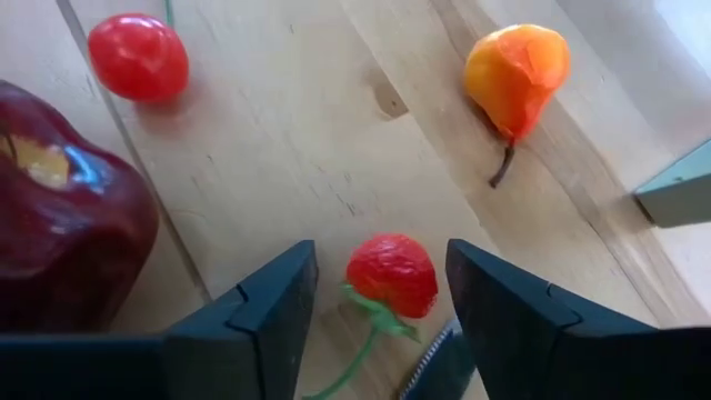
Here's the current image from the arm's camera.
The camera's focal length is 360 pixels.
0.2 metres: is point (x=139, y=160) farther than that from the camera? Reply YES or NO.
NO.
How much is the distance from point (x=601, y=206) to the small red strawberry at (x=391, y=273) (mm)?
85 millimetres.
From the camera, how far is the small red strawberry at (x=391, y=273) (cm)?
9.4 centimetres.
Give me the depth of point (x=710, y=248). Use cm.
12.9 centimetres.
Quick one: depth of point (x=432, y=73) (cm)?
12.6 centimetres.
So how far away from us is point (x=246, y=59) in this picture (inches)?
4.6 inches.
